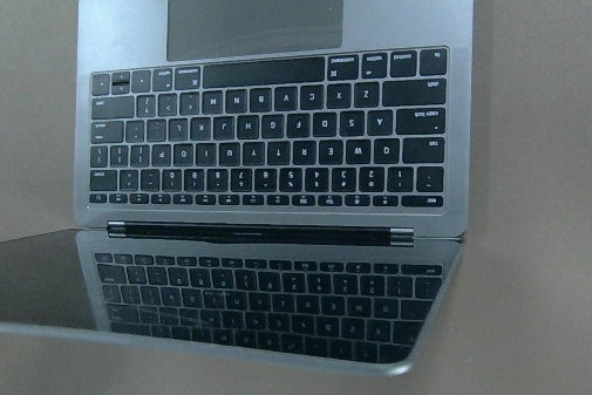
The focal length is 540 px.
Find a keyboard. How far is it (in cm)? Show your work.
Pixel: (313, 133)
Edge pixels: (268, 60), (268, 205)
Size in pixels = 205 - 60 = 145 px
True size ~ 10.2 cm
Depth = focal length * true size / size in pixels = 540 * 10.2 / 145 = 38.0 cm
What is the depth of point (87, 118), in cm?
42.9
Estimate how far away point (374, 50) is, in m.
0.357
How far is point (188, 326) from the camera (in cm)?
18.3
